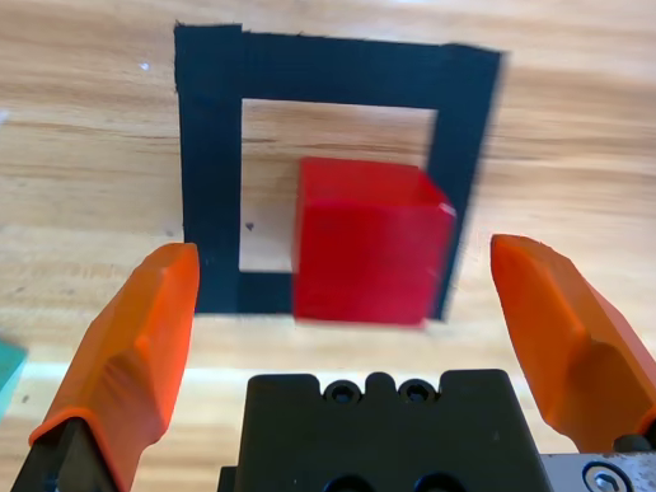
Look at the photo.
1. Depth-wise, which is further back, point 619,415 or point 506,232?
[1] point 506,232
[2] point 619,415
1
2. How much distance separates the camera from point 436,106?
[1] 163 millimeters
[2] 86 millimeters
1
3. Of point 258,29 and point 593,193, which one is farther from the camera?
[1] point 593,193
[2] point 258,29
1
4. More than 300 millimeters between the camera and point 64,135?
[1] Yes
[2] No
2
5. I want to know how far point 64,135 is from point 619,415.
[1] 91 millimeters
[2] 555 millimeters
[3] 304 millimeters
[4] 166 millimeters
4
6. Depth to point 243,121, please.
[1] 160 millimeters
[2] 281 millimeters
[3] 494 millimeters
1
